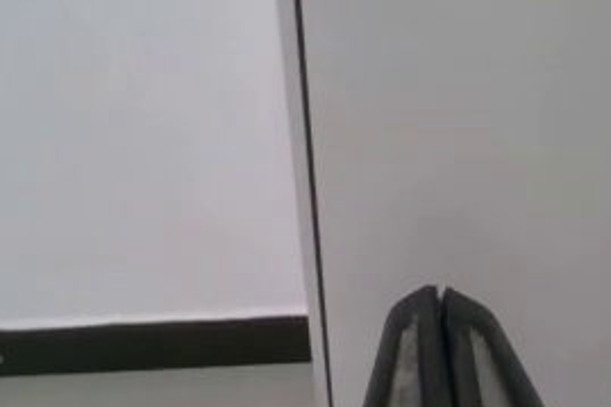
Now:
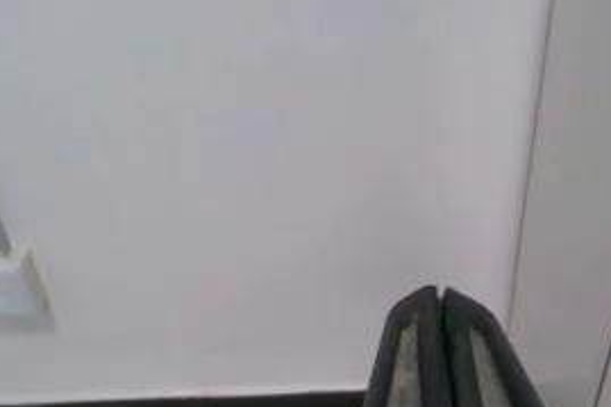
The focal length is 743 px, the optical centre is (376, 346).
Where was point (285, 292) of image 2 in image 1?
[52, 204]
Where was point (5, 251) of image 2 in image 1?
out of view
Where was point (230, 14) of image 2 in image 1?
out of view
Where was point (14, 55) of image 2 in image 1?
out of view
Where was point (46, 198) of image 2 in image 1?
out of view
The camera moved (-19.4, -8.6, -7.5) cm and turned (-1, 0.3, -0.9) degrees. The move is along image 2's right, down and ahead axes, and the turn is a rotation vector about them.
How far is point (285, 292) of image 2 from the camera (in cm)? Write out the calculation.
In image 1: (52, 204)
Lens distortion: small
Without the rotation = (52, 204) rotated by (1, -0.3, 0.9) degrees = (49, 185)
Parallax in x = 49 − 285 = -236 px
Pixels from centre = 49 − 376 = -327 px
Depth = (focal length × move right − pixels from centre × move ahead) ÷ parallax = (743 × (-19.4) − (-327) × (-7.5)) ÷ (-236) = (-14414.2 − 2452.5) ÷ (-236) = -16866.7 ÷ (-236) = 71.5 cm
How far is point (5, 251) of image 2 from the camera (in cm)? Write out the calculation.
In image 1: out of view, so can't triangulate
Depth by eye ≈ 65.7 cm
